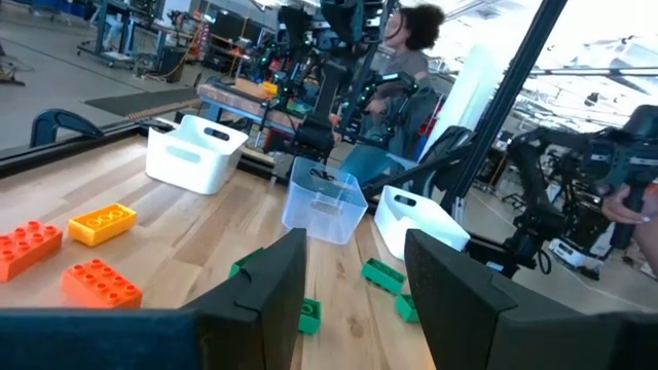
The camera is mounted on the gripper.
**Question:** If the image were displayed upside down on a monitor, which of the yellow-orange block located at (99, 225) or the red-orange block located at (95, 284) would a viewer see further down the screen?
**Answer:** The yellow-orange block

**Question:** If the gripper's shell got scuffed by the yellow-orange block located at (99, 225), which side, left or right in the camera's view, would the scuff least likely be on?
**Answer:** Right

**Question:** Would a rule saying the gripper must be to the left of the red-orange block located at (95, 284), in the camera's view, be satisfied?
**Answer:** No

**Question:** In pixel coordinates where y counts downward from the top row, which of the red-orange block located at (95, 284) or the yellow-orange block located at (99, 225) has the larger y value?
**Answer:** The red-orange block

